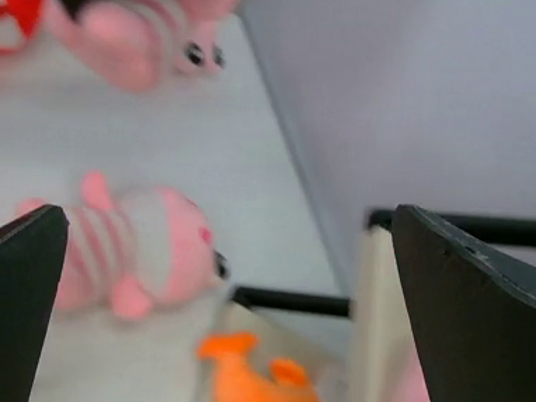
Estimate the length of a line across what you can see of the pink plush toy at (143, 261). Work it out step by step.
True size ~ 12.0 cm
Edges: (136, 319), (152, 188)
Size in pixels = sqrt((152 - 136)**2 + (319 - 188)**2) = 132 px
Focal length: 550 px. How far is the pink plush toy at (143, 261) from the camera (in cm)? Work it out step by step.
Depth = focal length * true size / size in pixels = 550 * 12.0 / 132 = 50.0 cm
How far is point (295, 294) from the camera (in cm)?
57.0
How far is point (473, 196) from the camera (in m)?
0.585
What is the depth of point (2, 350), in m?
0.109
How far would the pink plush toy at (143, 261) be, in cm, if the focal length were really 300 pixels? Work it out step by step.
Depth = focal length * true size / size in pixels = 300 * 12.0 / 132 = 27.3 cm
